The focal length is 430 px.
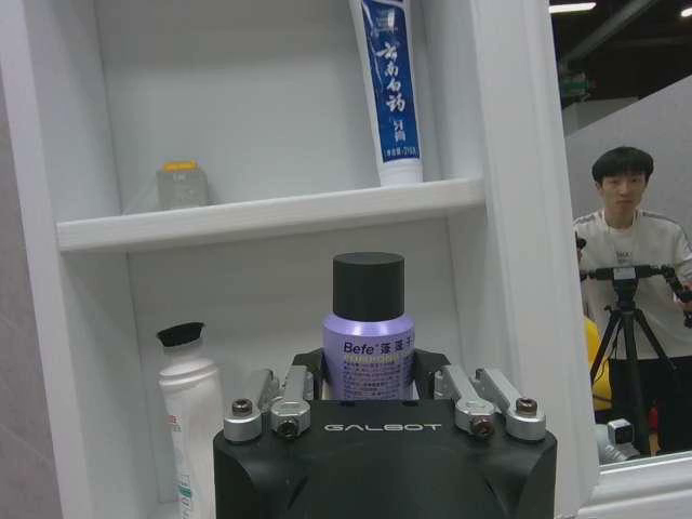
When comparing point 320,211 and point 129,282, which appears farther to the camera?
point 129,282

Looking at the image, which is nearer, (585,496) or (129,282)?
(585,496)

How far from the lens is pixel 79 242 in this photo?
0.824 feet

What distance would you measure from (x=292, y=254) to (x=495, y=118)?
18.6 centimetres

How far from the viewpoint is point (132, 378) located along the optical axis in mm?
325

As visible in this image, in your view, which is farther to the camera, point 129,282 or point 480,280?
point 129,282

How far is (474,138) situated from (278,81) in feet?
0.575

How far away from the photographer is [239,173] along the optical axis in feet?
1.149

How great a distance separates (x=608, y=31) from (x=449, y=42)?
4579 mm

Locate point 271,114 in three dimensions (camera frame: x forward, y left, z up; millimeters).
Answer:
(351, 62, 124)

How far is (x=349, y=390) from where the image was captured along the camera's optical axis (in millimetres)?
190

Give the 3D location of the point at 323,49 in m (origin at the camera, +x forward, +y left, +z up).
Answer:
(0.352, 0.019, 0.179)

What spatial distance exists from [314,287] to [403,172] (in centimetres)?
11.9

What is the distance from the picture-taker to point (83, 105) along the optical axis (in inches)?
11.86

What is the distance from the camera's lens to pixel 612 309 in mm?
1541

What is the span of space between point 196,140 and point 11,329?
218mm

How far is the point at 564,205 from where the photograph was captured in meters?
0.253

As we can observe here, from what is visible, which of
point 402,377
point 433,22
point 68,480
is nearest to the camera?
point 402,377

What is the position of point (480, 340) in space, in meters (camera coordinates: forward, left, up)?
(0.310, -0.098, -0.055)

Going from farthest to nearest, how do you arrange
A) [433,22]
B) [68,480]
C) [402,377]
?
[433,22] → [68,480] → [402,377]

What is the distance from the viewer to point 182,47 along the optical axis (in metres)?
0.344

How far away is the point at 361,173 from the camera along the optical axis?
0.357 meters

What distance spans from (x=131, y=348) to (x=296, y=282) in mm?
138
